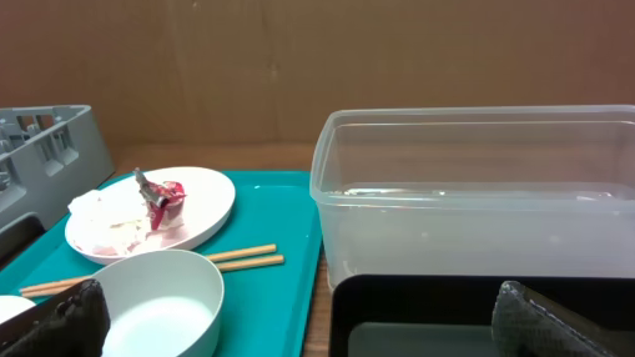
Sideways move to line up with the bowl at [161, 285], please.
left by 117 millimeters
Should the hand be moved left or right to match up with the teal tray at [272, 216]?
left
Fingertips to the white plate at [208, 186], what's the distance?
about 416 millimeters
Distance from the jaw tips to the bowl at [161, 285] along the approach axis?
about 192 millimeters
Still short of the teal tray after the jaws advance 200 millimeters straight ahead?
yes
